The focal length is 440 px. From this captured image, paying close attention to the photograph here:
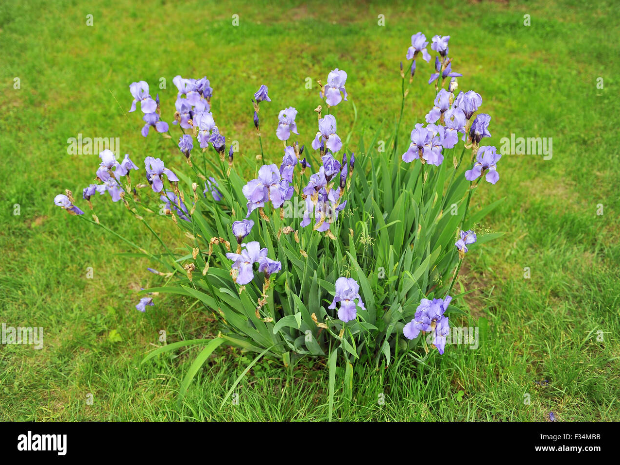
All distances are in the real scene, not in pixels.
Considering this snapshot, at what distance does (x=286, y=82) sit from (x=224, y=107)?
0.84 m

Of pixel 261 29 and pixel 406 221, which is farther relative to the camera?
pixel 261 29

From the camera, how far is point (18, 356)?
9.13 ft

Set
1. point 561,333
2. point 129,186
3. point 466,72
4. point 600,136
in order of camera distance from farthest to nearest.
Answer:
point 466,72
point 600,136
point 561,333
point 129,186

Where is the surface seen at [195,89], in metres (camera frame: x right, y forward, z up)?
(-0.60, 2.34, 0.75)

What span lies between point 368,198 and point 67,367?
2.08 m

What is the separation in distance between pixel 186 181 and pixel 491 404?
2130 millimetres

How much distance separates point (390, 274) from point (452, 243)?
53 cm

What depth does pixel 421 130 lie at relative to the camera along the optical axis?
2.04 metres

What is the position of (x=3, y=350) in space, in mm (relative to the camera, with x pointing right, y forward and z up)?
(-1951, 2820, -751)

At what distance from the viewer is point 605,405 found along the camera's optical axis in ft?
7.77

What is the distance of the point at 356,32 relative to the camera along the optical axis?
6.06 meters

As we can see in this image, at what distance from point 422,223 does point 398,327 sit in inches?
21.8

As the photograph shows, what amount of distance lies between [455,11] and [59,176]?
598 centimetres

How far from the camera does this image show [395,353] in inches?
91.7

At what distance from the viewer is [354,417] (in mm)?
2268

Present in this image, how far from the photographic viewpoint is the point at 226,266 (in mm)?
2257

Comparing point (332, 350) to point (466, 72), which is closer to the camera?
point (332, 350)

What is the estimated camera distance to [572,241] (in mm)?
3393

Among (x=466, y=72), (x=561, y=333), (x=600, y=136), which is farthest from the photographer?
(x=466, y=72)

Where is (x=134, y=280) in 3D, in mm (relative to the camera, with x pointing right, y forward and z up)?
(-1292, 3265, -350)

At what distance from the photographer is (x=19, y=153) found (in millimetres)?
4298

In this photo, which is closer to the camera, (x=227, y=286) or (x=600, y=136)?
(x=227, y=286)
